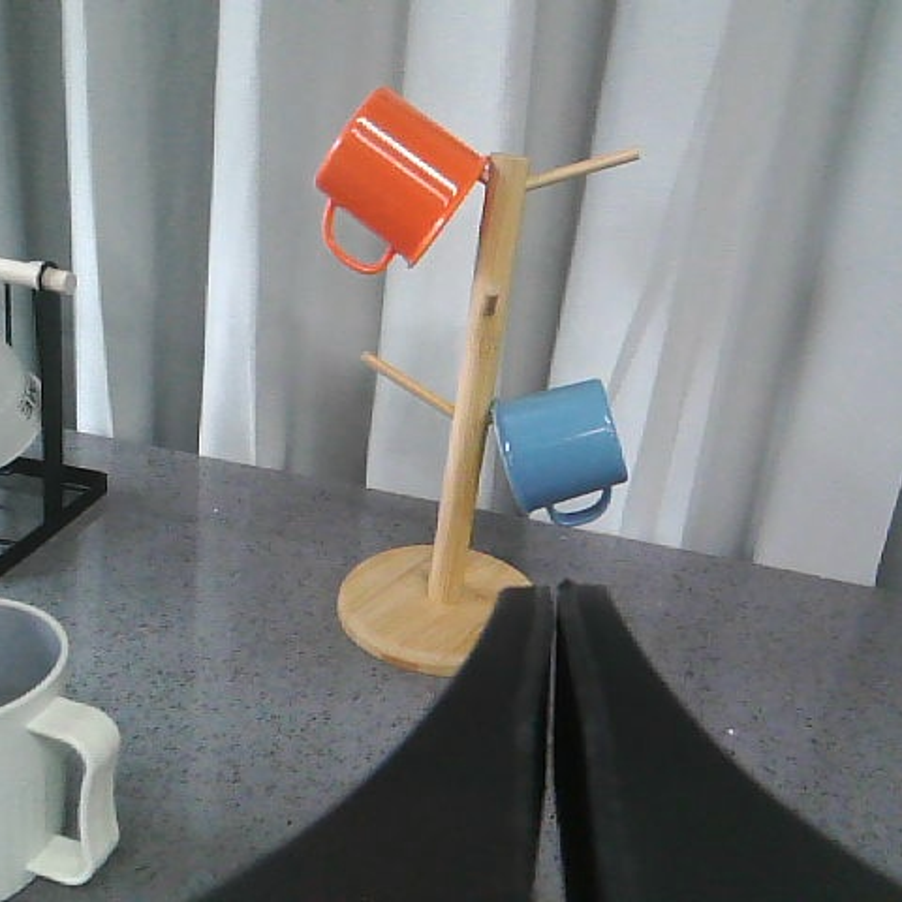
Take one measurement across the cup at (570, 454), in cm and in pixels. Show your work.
True size ~ 6.8 cm
Endpoints: (506, 471), (619, 442)
Size in pixels = sqrt((619 - 506)**2 + (471 - 442)**2) = 117 px
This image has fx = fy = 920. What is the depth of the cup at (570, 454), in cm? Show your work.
Depth = focal length * true size / size in pixels = 920 * 6.8 / 117 = 53.5 cm
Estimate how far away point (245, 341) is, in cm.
70.2
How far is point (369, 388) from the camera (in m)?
0.75
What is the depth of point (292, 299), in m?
0.71
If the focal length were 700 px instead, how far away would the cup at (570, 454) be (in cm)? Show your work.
Depth = focal length * true size / size in pixels = 700 * 6.8 / 117 = 40.7 cm
